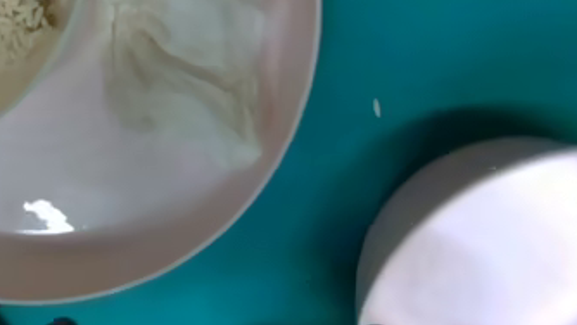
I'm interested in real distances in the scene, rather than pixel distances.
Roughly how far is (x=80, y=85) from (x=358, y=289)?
4.65 inches

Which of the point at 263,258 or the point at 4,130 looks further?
the point at 263,258

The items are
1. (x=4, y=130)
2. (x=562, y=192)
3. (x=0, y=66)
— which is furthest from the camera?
(x=562, y=192)

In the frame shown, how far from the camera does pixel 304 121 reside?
0.629 ft

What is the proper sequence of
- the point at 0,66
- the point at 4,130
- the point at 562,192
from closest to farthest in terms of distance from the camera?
the point at 0,66, the point at 4,130, the point at 562,192

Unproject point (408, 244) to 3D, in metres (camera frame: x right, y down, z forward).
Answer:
(0.031, 0.022, 0.154)

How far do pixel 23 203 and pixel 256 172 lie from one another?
0.272ft

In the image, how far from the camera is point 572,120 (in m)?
0.203

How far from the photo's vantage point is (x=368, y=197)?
0.670 ft

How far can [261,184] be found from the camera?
0.173 metres

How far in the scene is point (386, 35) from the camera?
18.5cm

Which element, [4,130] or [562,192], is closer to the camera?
[4,130]

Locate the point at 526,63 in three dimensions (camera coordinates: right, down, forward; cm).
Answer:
(7.8, -3.3, 19.4)

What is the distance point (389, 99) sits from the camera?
0.193m

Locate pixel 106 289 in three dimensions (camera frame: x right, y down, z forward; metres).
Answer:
(-0.061, 0.042, 0.182)

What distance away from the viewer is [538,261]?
0.206 metres

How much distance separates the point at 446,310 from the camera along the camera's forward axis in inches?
8.40

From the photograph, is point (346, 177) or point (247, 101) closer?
point (247, 101)

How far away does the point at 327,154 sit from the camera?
197 millimetres

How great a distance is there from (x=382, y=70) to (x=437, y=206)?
0.055 metres

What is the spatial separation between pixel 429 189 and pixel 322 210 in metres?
0.043

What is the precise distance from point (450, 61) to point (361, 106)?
3.2 cm

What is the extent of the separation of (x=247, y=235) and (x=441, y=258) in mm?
68
